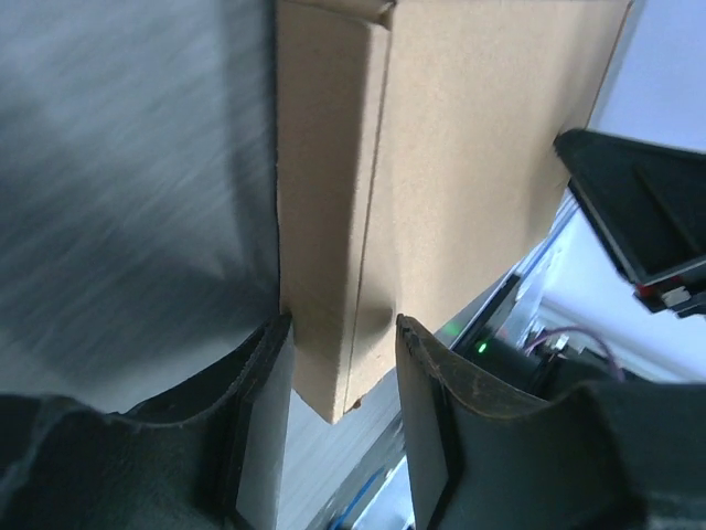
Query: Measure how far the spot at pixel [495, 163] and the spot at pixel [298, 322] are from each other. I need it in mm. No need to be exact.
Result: 95
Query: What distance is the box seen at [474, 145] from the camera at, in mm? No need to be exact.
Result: 143
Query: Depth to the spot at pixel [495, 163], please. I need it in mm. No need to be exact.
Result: 165
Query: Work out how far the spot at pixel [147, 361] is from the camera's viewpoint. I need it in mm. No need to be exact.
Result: 115
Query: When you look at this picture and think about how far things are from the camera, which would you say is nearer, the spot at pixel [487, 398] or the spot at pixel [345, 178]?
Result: spot at pixel [487, 398]
